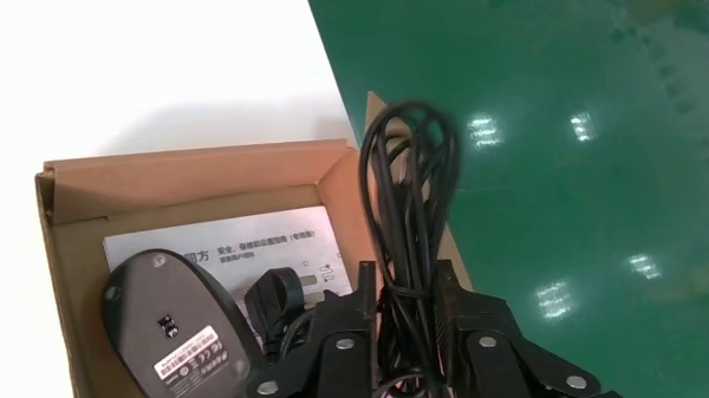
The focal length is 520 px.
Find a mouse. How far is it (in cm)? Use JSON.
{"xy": [176, 339], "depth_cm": 26.3}
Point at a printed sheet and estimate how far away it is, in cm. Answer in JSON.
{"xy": [225, 246], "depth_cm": 32.1}
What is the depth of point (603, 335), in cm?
169.9
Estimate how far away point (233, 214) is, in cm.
32.9
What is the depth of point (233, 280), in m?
0.317
